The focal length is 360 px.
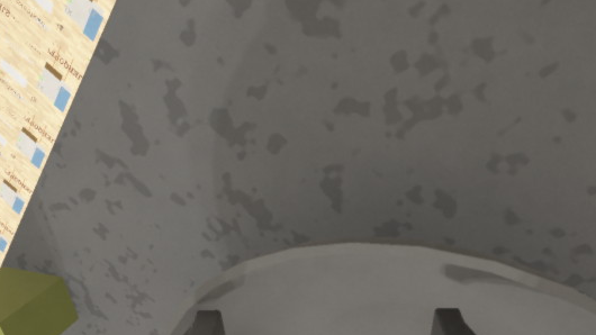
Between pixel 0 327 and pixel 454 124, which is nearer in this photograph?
pixel 454 124

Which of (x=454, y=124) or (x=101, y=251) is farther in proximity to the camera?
(x=101, y=251)

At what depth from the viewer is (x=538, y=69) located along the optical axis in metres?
0.097

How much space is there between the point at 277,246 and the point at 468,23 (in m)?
0.105

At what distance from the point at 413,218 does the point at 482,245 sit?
2.5 cm

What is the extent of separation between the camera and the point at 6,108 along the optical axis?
55.72 inches

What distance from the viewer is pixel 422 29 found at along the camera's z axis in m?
0.102

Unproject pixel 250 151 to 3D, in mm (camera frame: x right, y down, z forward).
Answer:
(-18, -6, 136)

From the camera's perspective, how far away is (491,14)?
0.096 metres

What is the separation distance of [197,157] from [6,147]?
1762mm

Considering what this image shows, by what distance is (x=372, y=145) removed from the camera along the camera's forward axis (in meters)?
0.120

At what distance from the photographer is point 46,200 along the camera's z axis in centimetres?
18.3

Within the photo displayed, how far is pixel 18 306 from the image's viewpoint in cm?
18.4

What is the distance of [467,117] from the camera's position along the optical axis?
0.107 metres

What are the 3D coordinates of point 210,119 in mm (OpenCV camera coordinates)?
(-32, -18, 136)

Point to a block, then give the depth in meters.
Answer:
(12, 315), 0.180 meters

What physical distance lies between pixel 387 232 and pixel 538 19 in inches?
3.12
